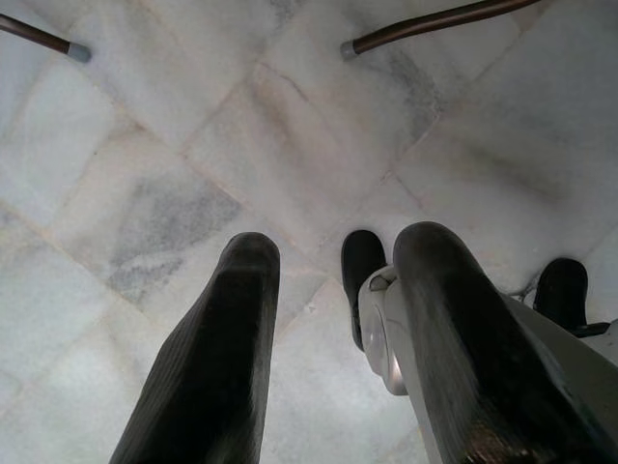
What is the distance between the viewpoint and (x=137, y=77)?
25.51 inches

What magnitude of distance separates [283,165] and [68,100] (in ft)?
1.24

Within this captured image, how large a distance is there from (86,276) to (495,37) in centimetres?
78.0

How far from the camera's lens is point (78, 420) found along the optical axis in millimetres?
680

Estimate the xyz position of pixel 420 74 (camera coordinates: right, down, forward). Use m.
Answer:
(0.173, -0.251, 0.629)

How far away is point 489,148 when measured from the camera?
63.0 centimetres

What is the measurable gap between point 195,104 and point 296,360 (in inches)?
17.85

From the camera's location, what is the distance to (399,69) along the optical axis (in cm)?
63.0

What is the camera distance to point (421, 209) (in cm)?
63.7

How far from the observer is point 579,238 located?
0.63 m

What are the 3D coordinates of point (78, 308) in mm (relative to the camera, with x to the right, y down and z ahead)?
(-401, 133, 671)

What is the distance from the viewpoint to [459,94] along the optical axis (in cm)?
62.8

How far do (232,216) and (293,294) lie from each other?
0.16 metres

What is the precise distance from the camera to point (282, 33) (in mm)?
637

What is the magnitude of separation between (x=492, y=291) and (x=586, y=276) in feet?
2.20

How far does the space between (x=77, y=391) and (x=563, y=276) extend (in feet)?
2.72

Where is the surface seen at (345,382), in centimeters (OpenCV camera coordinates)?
(5.4, 25.0, 65.1)

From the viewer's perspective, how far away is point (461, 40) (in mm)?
623
